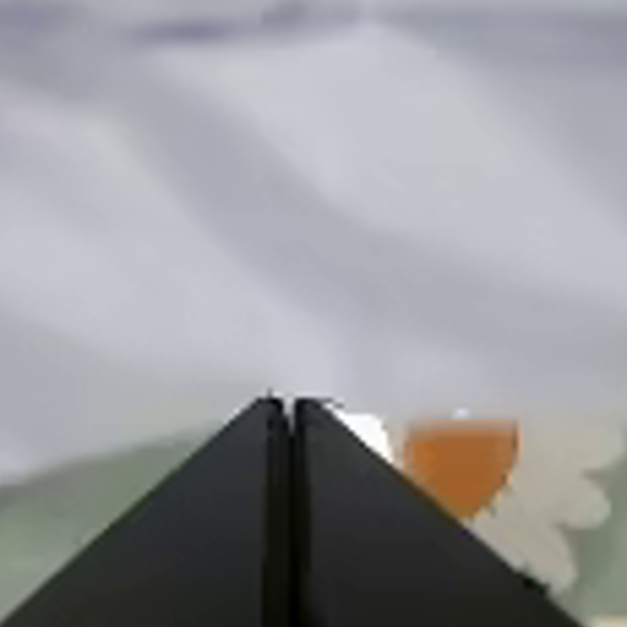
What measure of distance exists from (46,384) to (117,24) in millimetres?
77

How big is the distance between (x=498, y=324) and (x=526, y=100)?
0.195 ft

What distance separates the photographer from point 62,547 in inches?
11.09

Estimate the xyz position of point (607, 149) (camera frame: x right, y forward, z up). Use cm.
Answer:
(8.2, 36.2, 4.5)

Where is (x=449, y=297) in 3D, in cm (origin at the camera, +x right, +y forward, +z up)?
(3.5, 33.5, 0.4)

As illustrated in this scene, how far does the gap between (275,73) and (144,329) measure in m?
0.066

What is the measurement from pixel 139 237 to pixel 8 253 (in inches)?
1.17

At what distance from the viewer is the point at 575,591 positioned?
37.7cm

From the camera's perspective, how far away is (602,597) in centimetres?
38.4

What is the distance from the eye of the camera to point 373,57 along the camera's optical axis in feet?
1.025

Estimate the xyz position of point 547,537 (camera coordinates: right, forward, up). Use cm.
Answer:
(6.5, 36.7, -6.2)

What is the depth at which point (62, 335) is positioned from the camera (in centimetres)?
27.5

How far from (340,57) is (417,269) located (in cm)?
5.7

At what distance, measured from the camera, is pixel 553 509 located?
1.203ft

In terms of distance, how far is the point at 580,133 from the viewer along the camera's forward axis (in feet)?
1.166

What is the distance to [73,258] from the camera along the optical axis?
0.274m

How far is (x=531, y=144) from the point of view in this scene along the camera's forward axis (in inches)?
13.60

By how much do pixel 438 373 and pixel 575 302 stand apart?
0.051 meters
